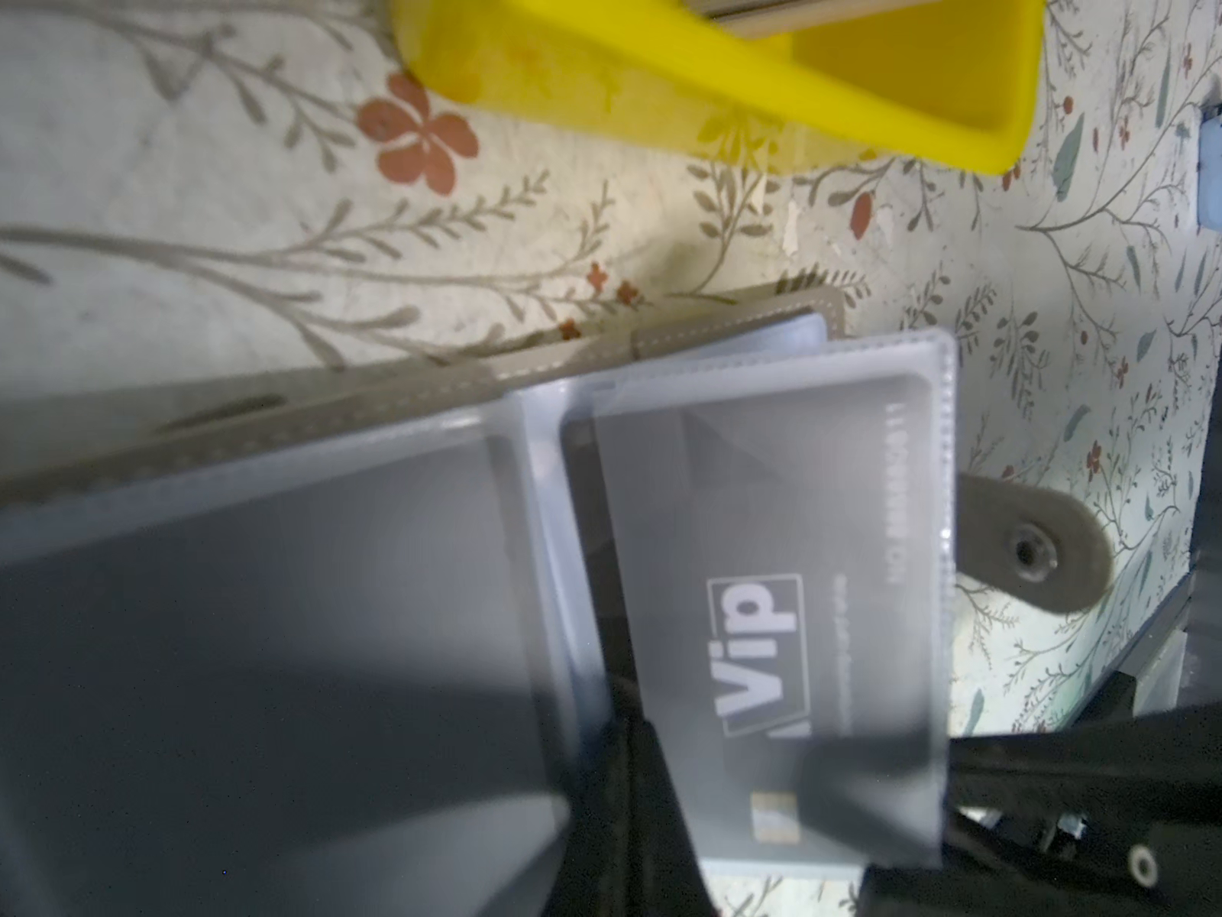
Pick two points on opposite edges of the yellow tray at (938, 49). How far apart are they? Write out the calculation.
True span ~ 8.9 cm
Edge pixels: (430, 87), (1036, 87)
Span in pixels = 1036 - 430 = 606 px
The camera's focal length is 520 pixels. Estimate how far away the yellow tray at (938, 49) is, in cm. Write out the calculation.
Depth = focal length * true span / span in pixels = 520 * 8.9 / 606 = 7.6 cm
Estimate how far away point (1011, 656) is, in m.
0.221
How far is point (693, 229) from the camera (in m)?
0.097
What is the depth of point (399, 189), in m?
0.069
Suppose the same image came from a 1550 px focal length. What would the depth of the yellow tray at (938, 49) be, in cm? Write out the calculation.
Depth = focal length * true span / span in pixels = 1550 * 8.9 / 606 = 22.8 cm
